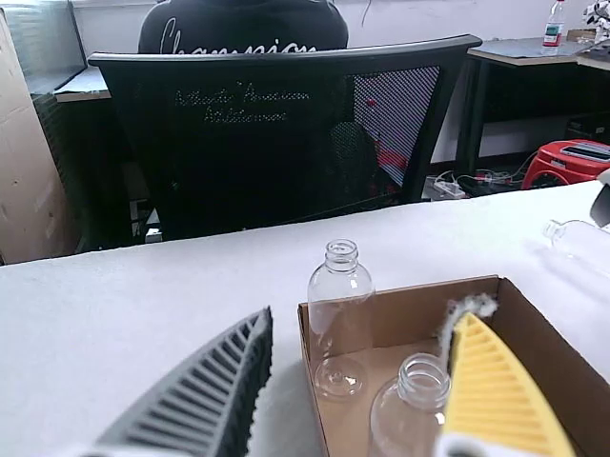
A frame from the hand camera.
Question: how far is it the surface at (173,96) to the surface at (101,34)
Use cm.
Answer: 135.7 centimetres

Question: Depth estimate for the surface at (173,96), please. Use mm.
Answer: 588 millimetres

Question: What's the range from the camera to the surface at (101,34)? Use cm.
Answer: 167.4 centimetres

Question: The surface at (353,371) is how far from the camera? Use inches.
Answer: 13.1 inches

